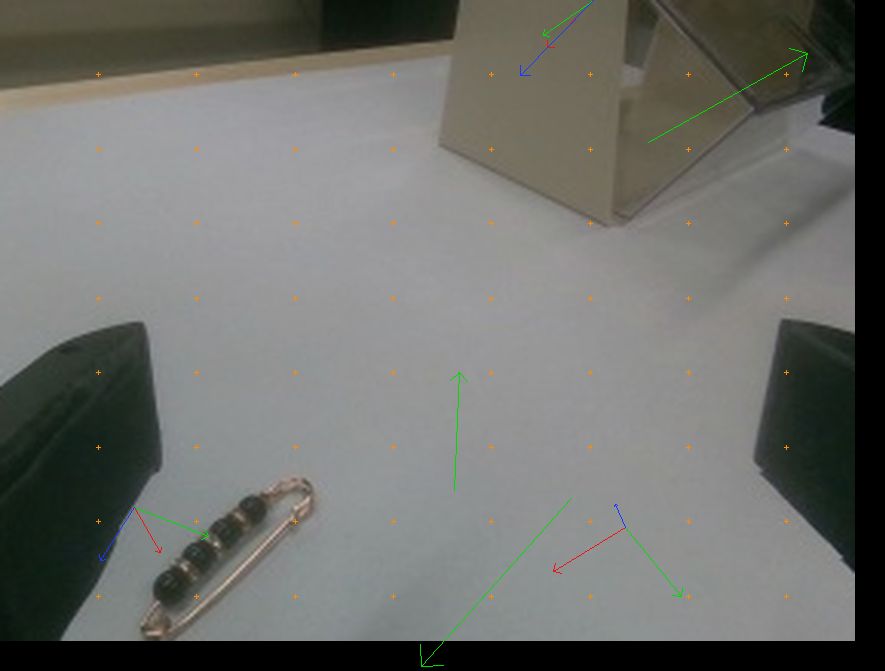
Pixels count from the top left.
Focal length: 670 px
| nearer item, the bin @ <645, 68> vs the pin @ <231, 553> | the pin |
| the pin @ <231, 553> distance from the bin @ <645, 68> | 28.3 cm |
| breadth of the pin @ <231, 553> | 1.4 cm |
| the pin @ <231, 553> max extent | 5.5 cm |
